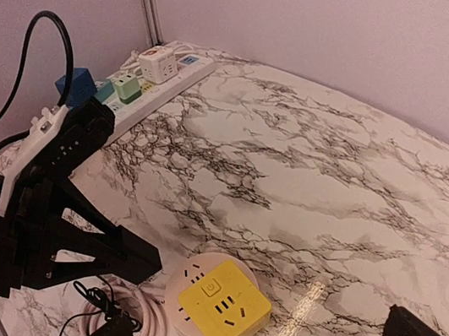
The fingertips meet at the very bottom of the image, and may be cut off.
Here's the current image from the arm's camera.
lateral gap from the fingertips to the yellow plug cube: Left 2.0 centimetres.
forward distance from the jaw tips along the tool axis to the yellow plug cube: 9.4 centimetres.
